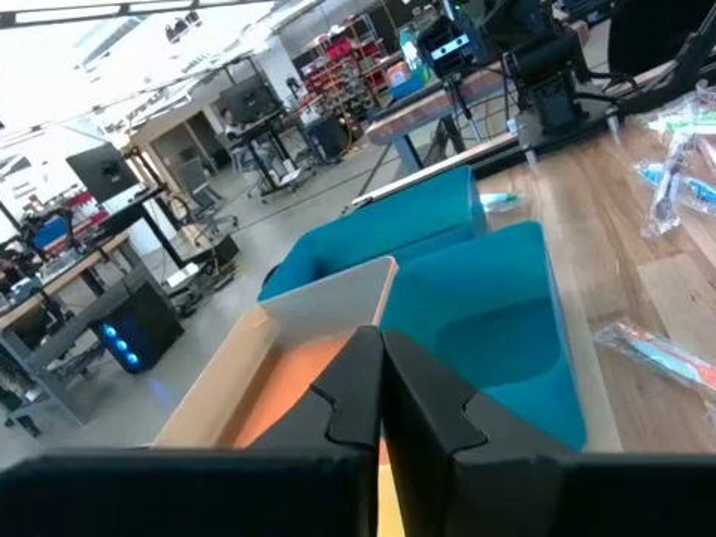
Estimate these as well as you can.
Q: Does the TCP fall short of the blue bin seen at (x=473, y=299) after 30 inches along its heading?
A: No.
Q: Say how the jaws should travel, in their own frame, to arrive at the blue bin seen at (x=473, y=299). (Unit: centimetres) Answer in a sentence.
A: Using the gripper's own axes, the move from the fingertips to the blue bin seen at (x=473, y=299) is 10.4 centimetres to the right, 11.0 centimetres down and 29.3 centimetres forward.
